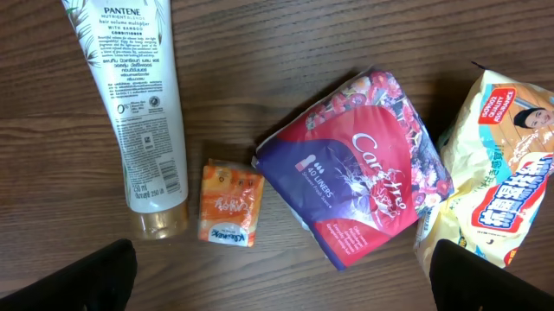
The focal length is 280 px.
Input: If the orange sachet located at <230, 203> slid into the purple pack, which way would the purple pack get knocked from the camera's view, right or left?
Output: right
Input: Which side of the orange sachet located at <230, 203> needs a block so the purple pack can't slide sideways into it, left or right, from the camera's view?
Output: right
